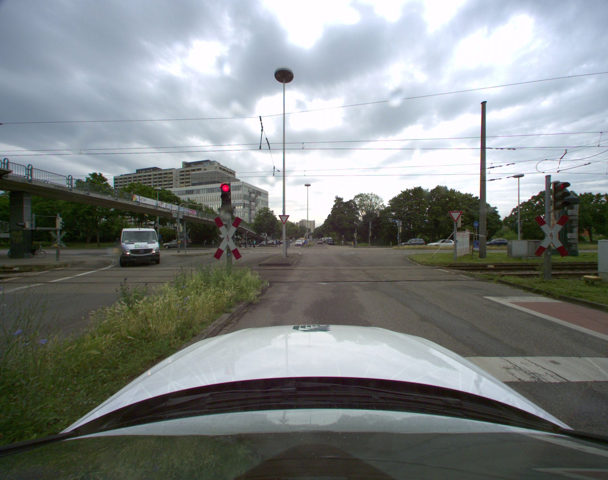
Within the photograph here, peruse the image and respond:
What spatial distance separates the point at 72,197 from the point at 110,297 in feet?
75.3

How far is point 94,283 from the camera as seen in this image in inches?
327

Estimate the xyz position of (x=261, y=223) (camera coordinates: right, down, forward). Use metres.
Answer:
(-10.33, -3.34, 50.52)

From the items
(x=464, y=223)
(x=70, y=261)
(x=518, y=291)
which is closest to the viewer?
(x=518, y=291)

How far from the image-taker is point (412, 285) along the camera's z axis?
745 cm

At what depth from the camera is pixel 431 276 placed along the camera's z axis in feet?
30.3

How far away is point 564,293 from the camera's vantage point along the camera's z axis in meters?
5.72

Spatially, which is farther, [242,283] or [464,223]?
[464,223]

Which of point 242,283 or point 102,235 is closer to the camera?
point 242,283

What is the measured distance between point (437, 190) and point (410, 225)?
32.0 ft

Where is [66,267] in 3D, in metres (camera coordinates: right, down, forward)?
(-14.19, 1.69, 13.36)

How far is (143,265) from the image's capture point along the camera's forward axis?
14041 millimetres

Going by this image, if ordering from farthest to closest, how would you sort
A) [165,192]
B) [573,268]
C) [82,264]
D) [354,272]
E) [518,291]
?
[165,192] → [82,264] → [573,268] → [354,272] → [518,291]

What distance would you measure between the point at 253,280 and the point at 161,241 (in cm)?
1221

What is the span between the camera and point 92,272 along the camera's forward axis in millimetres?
11174

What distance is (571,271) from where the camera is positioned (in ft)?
38.0

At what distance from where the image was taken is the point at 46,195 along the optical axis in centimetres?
1898

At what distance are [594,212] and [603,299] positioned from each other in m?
74.8

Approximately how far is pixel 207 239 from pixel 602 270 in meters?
66.5

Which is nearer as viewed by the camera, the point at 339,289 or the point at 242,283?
the point at 242,283

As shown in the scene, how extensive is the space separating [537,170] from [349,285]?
13.6 meters

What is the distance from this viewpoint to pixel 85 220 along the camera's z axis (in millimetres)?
49416

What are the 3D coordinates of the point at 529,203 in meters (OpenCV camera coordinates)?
(53.62, -8.50, 55.25)
